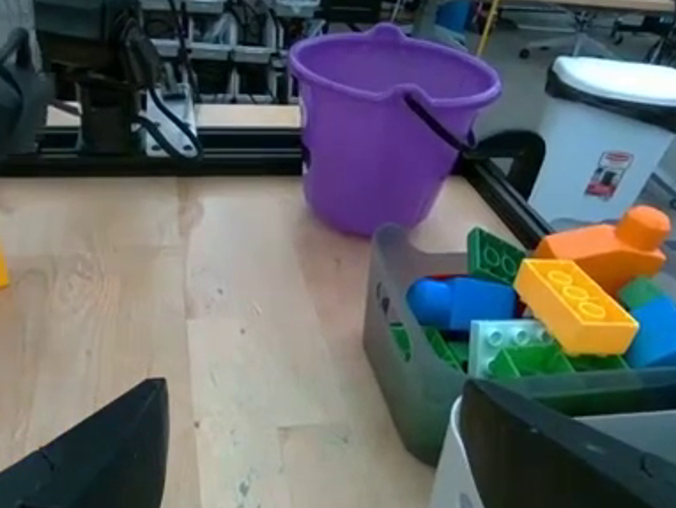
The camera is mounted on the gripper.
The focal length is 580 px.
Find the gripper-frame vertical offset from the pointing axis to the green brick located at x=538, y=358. You'd move 0.072 m down.
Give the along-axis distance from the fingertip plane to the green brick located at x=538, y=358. Roughly 0.170 m.
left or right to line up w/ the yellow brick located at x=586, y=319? Right, I think.
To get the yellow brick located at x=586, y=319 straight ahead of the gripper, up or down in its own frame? Go down.
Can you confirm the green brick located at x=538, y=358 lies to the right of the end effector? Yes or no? Yes.
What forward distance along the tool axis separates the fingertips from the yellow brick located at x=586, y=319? Around 0.164 m to go.
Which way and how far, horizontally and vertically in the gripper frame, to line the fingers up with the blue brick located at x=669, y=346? Move 0.190 m right and 0.062 m down.
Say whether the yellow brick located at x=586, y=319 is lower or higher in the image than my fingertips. In the image, the yellow brick located at x=586, y=319 appears higher than the fingertips.
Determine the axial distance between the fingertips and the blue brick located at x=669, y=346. 0.163 m ahead.
